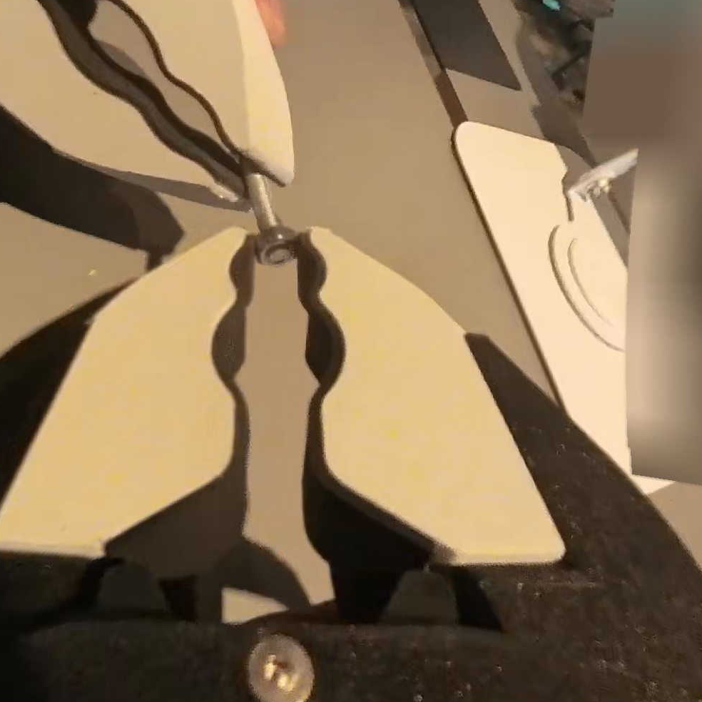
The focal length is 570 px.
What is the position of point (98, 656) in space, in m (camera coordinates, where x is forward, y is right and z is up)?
(0.051, -0.022, -0.026)

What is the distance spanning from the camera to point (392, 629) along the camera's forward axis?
2.26 inches

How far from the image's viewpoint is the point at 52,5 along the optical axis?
0.360 feet

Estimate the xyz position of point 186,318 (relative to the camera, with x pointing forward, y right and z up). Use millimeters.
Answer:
(92, -28, 6)

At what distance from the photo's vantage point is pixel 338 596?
0.193 meters

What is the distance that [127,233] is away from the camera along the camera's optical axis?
0.185m

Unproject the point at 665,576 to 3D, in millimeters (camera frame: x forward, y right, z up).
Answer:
(69, 32, -22)

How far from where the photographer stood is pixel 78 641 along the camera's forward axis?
2.03 inches

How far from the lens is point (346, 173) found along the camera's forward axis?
0.270m

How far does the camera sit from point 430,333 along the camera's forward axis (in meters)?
0.096

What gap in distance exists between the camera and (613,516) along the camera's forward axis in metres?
0.073

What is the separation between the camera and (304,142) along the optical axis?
25.8 cm
